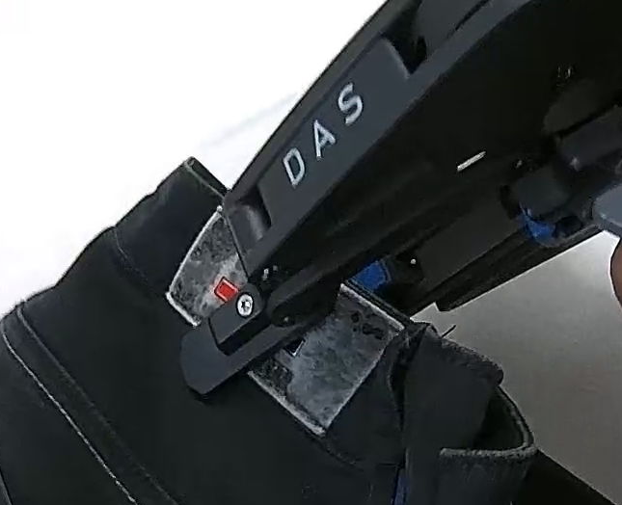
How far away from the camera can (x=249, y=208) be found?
124 mm

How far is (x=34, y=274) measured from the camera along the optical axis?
1.161ft

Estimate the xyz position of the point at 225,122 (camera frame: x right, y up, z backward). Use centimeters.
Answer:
(-6.7, 9.8, -44.3)

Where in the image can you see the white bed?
(3,112)

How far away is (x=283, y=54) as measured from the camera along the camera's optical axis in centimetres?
52.0

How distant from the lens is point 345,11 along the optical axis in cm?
58.7

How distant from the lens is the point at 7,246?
0.378m

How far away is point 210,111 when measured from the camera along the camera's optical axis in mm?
461

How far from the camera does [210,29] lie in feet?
1.911

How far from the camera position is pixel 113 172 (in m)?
0.419

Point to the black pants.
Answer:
(148,439)

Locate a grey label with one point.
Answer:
(326,372)
